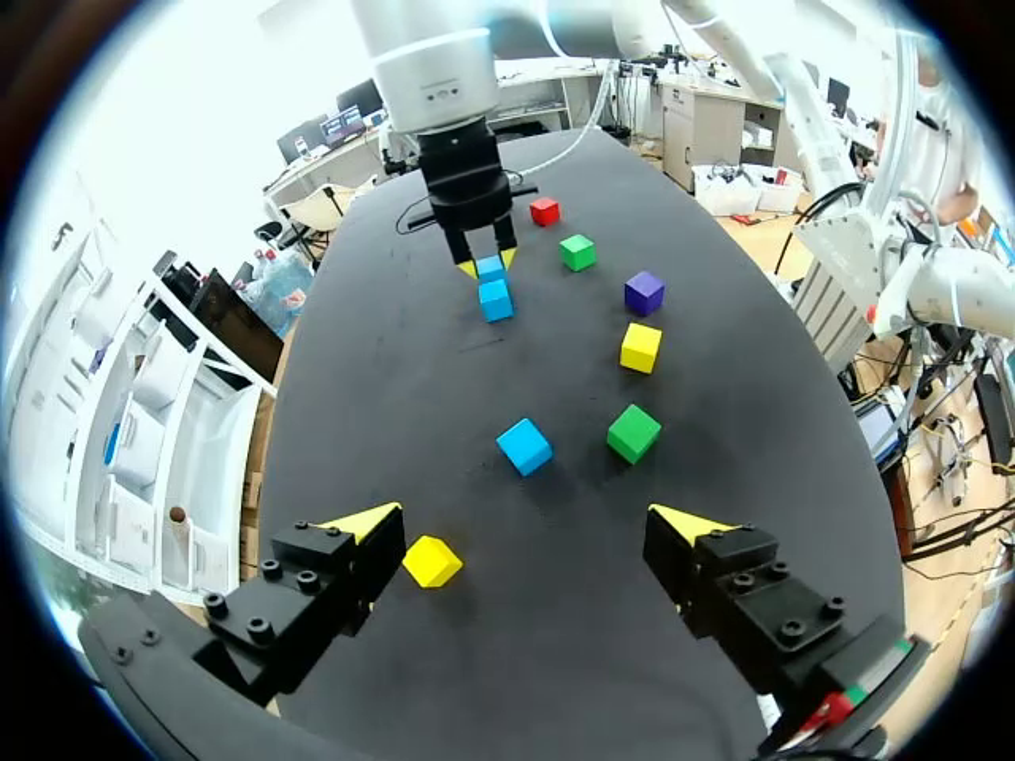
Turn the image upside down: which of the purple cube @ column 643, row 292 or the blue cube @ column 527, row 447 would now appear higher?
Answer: the blue cube
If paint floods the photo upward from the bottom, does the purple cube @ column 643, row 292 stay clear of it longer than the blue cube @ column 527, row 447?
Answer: yes
